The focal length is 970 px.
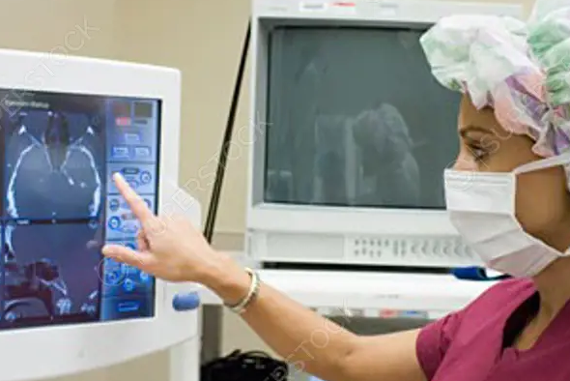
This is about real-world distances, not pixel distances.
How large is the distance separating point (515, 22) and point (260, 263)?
0.85 m

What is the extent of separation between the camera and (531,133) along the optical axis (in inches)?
45.0

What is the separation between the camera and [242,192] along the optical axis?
2398mm

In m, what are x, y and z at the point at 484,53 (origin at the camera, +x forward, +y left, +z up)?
(1.15, -0.23, 0.16)

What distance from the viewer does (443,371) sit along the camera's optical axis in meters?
1.34

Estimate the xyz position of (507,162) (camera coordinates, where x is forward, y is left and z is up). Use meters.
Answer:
(1.17, -0.27, 0.03)

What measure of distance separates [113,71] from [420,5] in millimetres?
735

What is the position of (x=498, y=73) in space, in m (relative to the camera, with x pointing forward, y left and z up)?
(1.14, -0.25, 0.14)

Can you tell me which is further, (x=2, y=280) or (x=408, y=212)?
(x=408, y=212)

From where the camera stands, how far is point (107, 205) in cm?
136

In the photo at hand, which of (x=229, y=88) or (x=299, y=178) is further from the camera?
(x=229, y=88)

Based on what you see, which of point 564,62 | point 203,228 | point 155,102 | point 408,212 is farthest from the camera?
point 203,228

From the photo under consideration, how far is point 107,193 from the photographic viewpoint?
1.36m

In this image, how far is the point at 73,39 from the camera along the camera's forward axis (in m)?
2.33

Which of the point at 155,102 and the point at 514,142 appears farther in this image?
the point at 155,102

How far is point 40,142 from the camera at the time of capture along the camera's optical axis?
127 centimetres

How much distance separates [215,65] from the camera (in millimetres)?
2402

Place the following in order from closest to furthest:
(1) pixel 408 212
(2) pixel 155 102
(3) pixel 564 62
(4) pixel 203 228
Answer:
(3) pixel 564 62 → (2) pixel 155 102 → (1) pixel 408 212 → (4) pixel 203 228

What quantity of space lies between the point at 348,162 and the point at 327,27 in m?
0.26

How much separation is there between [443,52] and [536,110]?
157mm

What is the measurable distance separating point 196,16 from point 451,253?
3.09 ft

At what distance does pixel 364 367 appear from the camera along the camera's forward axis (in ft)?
5.01

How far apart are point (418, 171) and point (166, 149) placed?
627 mm
